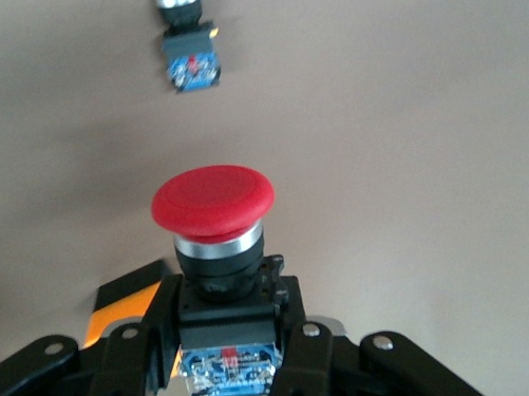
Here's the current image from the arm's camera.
* **width of the red cap seen at (x=210, y=204):** 4.0 centimetres
* **camera-to-red cap seen at (x=210, y=204) distance:** 12.6 centimetres
